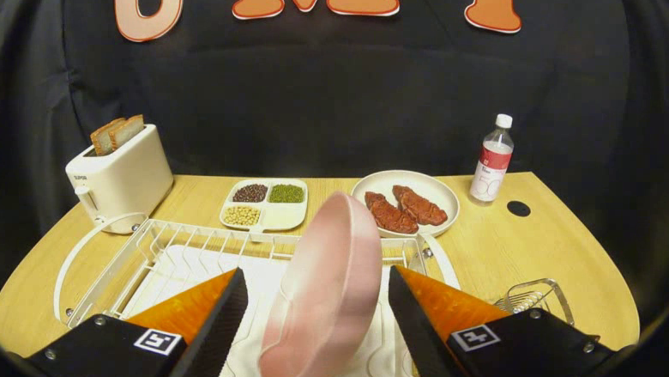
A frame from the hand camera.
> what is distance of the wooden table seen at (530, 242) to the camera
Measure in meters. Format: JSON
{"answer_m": 0.392}
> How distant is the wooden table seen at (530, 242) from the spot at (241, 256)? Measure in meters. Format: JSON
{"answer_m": 0.471}
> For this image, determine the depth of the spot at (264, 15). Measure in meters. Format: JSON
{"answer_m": 0.459}
